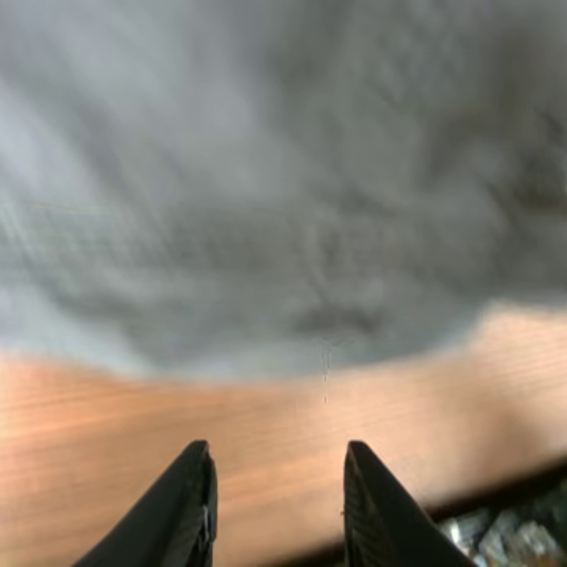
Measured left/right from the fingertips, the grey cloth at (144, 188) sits 0.042 m left.
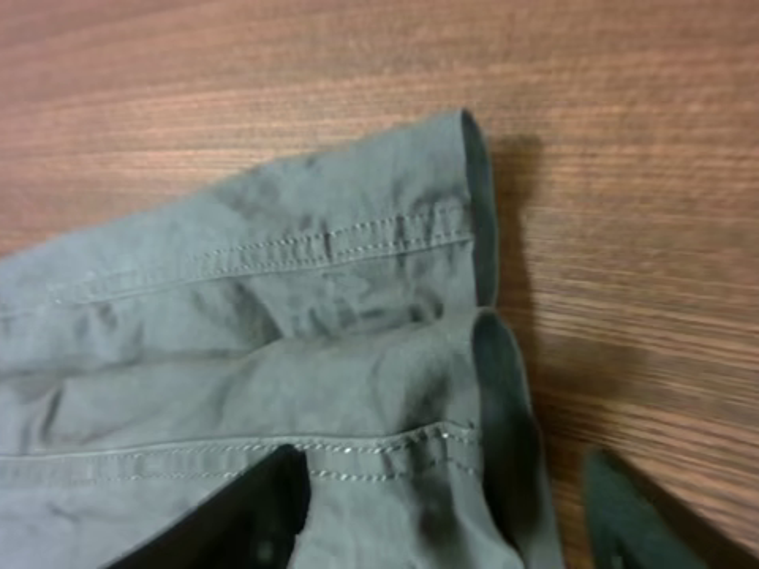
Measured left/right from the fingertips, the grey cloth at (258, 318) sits 0.066 m left.
